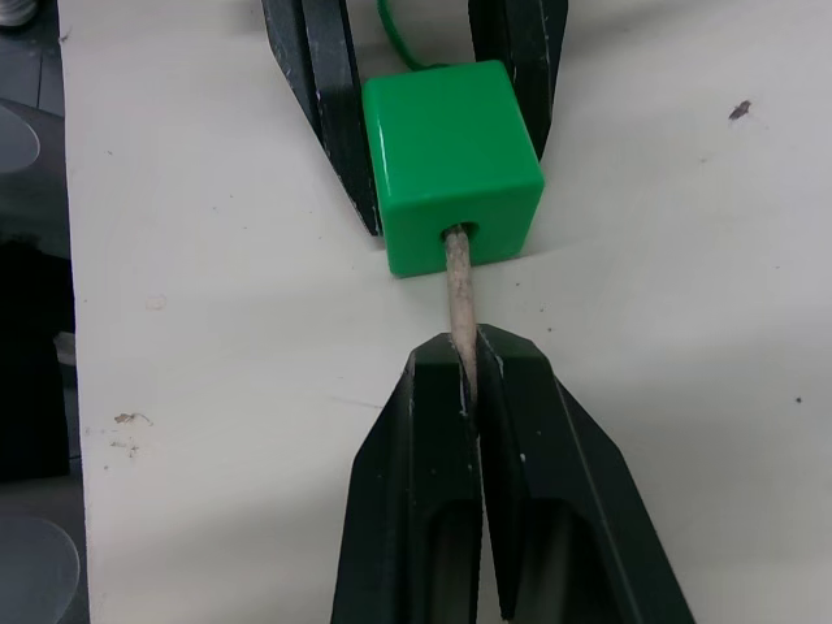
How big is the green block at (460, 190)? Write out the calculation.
Physical size ≈ 3.8 cm
Endpoints: (440, 69), (472, 261)
Apparent size = √((472 - 440)² + (261 - 69)²) = 195 px
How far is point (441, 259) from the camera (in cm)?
10.5
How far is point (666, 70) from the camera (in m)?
0.128
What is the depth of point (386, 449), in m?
0.068
